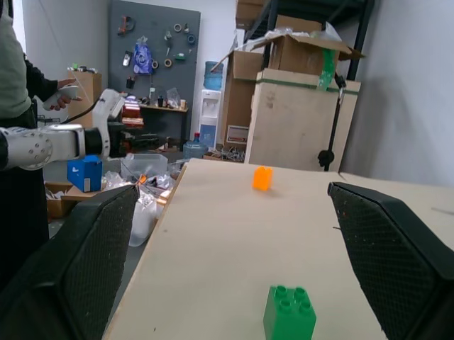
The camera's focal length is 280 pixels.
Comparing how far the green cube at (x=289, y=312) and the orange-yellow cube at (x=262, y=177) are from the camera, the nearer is the green cube.
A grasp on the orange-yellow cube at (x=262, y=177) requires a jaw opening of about 39 millimeters.
